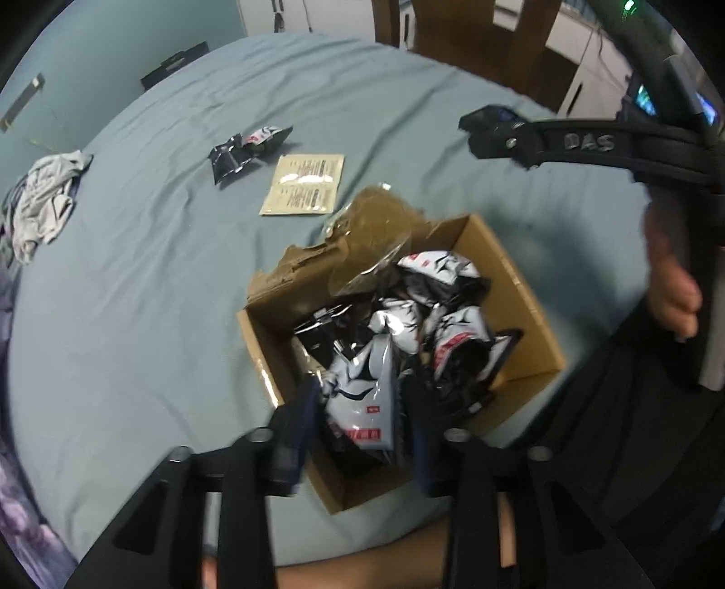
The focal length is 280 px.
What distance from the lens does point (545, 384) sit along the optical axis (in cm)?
14.4

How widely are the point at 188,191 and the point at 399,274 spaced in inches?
11.23

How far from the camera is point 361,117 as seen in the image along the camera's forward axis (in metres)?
0.312

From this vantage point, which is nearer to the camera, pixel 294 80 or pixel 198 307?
pixel 198 307

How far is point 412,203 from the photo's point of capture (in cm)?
26.4

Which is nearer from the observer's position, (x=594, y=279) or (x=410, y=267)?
(x=410, y=267)

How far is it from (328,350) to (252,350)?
60 mm

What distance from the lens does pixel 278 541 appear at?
0.165m

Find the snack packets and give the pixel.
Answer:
(363, 399)

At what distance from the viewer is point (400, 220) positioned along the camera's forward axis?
0.167 m

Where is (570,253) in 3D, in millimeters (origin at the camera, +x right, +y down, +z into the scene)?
(236, -61, 244)

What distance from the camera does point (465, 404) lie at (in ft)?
0.570

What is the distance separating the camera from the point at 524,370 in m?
0.176

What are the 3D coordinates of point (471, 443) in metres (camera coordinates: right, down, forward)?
(0.033, 0.039, 0.070)

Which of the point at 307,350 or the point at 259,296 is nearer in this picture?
the point at 259,296

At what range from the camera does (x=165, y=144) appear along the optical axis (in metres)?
0.324

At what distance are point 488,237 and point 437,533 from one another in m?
0.226

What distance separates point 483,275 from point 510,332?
4.5cm
